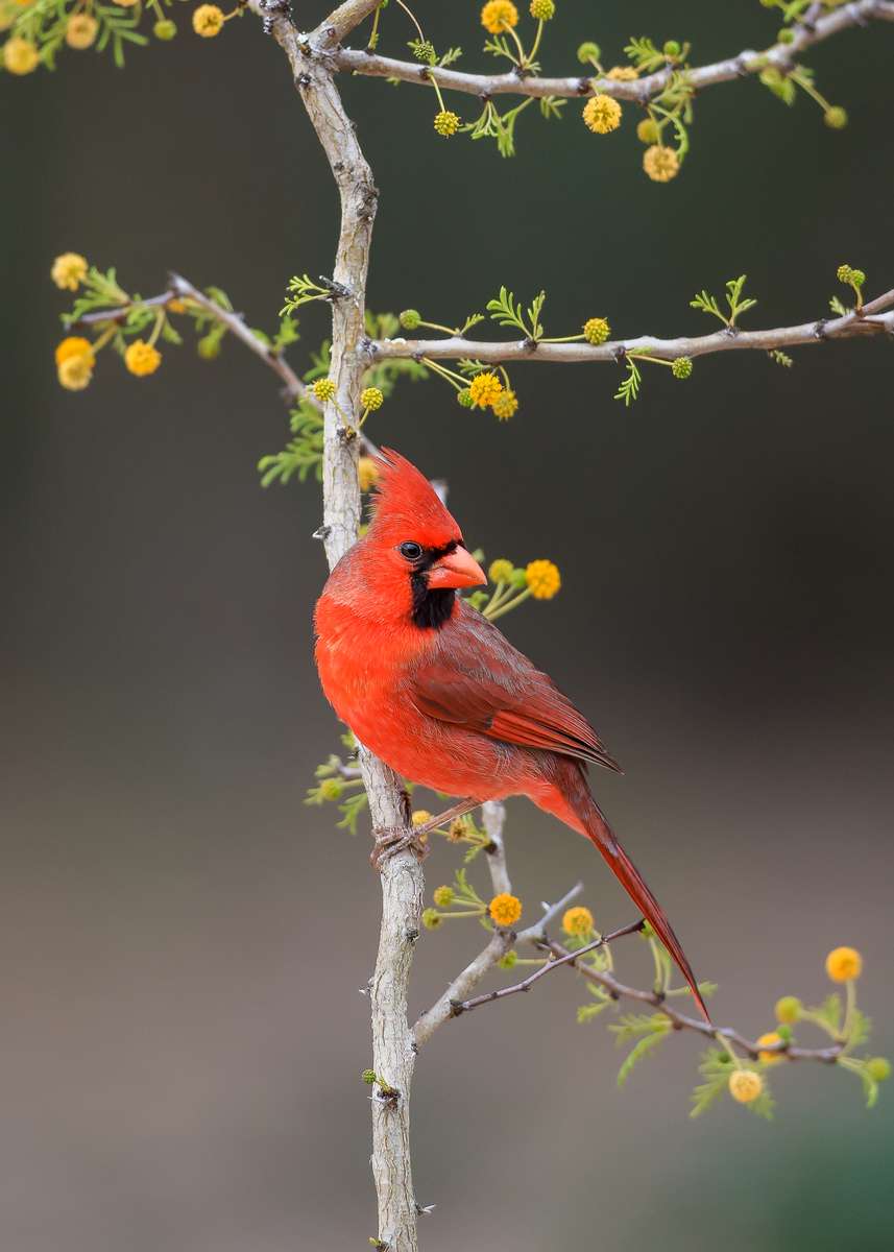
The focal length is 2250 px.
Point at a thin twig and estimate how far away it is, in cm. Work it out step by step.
Pixel: (682, 1016)
Opposite edges: (535, 944), (832, 1059)
Size in pixels = √((832 - 535)² + (1059 - 944)²) = 318 px
Physical size ≈ 9.5 cm
Depth = focal length × physical size / size in pixels = 2250 × 9.5 / 318 = 67.2 cm
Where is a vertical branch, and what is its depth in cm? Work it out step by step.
Pixel: (336, 544)
Opposite edges: (327, 26), (406, 1245)
Size in pixels = √((406 - 327)² + (1245 - 26)²) = 1222 px
Physical size ≈ 39.8 cm
Depth = focal length × physical size / size in pixels = 2250 × 39.8 / 1222 = 73.3 cm
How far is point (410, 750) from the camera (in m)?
0.767
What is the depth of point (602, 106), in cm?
66.4
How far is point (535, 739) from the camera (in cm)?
79.9
